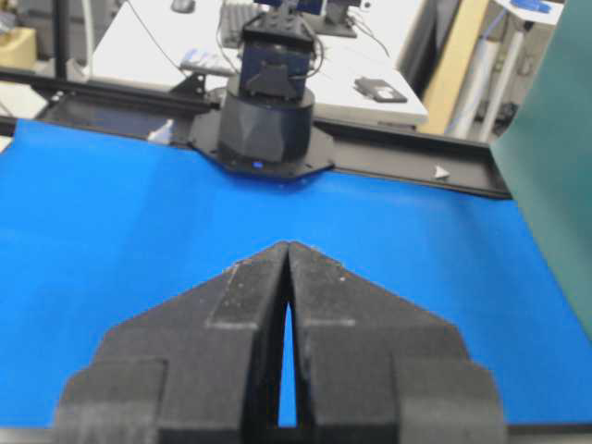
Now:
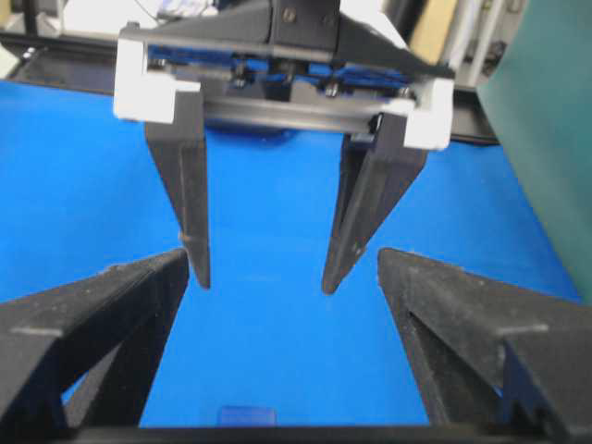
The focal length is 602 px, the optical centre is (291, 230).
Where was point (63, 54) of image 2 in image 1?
[90, 98]
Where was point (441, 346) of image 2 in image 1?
on the gripper
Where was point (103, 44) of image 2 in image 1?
[129, 91]
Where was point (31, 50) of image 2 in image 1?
[60, 93]
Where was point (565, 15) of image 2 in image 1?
[577, 76]
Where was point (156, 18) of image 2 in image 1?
[180, 69]
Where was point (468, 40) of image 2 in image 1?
[479, 100]
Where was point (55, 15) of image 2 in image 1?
[85, 62]
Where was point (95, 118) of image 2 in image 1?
[119, 160]
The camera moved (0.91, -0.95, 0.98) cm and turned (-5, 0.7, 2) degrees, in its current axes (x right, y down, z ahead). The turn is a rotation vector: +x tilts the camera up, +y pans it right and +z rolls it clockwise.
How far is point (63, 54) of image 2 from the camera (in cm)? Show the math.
Same point in image 1: (90, 98)
Lens distortion: small
With the camera's turn undone = (90, 98) rotated by (5, -0.7, -2) degrees = (72, 49)
Shift in x = 72 - 63 = 9 px, too small to triangulate
Depth by eye ~ 84.6 cm
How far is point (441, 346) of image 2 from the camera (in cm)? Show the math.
Same point in image 1: it moves with the camera, so can't triangulate
Depth by eye ~ 12.7 cm
